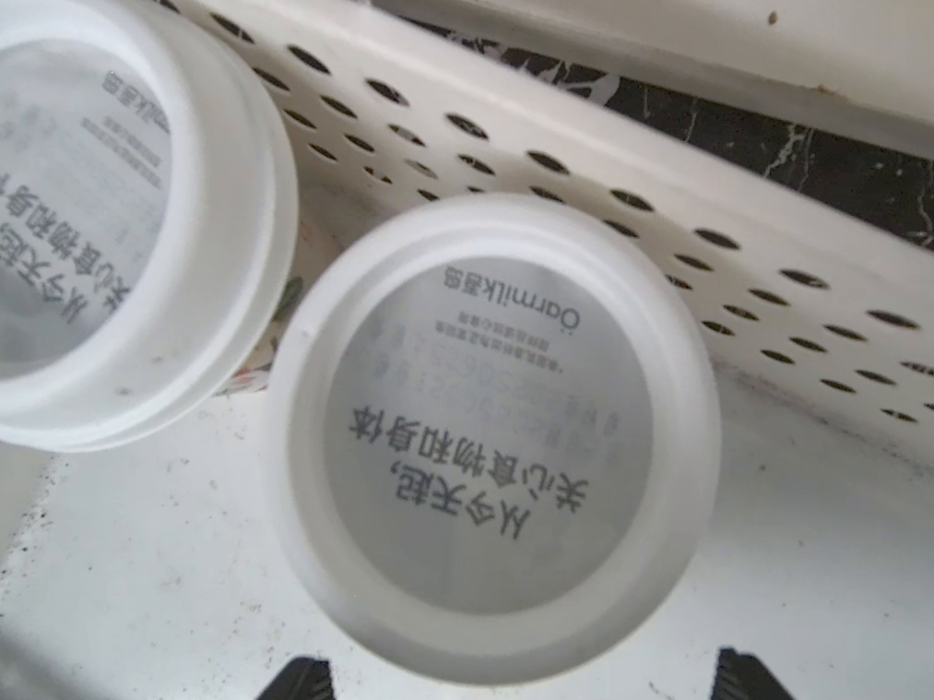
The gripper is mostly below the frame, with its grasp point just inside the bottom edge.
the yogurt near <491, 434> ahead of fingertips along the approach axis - 15 mm
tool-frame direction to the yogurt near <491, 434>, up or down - up
